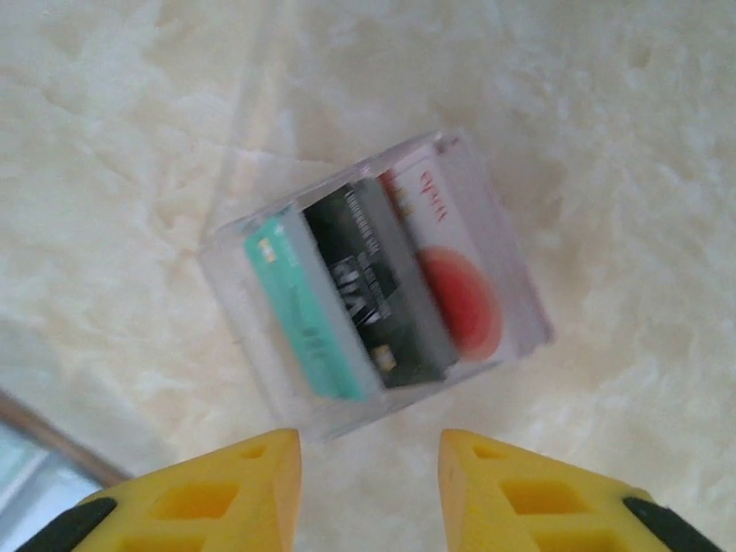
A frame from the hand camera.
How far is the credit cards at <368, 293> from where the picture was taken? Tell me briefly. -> I'd estimate 19.6 cm.
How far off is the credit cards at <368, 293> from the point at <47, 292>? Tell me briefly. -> They're about 15.6 cm apart.
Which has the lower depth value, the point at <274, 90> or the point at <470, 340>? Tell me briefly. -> Should be the point at <470, 340>.
